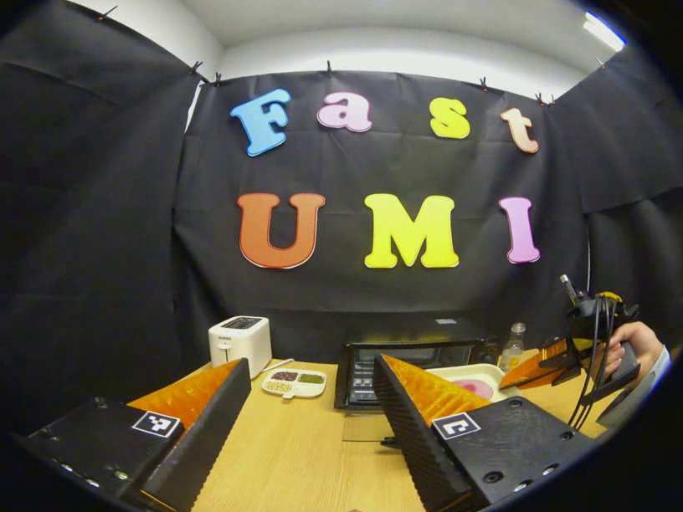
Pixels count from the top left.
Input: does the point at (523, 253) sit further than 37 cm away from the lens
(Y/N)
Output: Y
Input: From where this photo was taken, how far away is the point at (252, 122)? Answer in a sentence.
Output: The z-distance from the camera to the point at (252, 122) is 90.3 cm.
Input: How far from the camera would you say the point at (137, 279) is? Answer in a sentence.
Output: Seen from the camera, the point at (137, 279) lies at a depth of 64.9 cm.
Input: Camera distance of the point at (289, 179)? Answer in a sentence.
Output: The scene depth at the point at (289, 179) is 91.2 cm.
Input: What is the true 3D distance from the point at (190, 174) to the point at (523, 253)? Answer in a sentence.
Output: The distance of the point at (190, 174) from the point at (523, 253) is about 130.3 cm.
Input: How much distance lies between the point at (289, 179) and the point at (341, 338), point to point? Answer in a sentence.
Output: Going straight from the point at (289, 179) to the point at (341, 338) covers 65.2 cm.
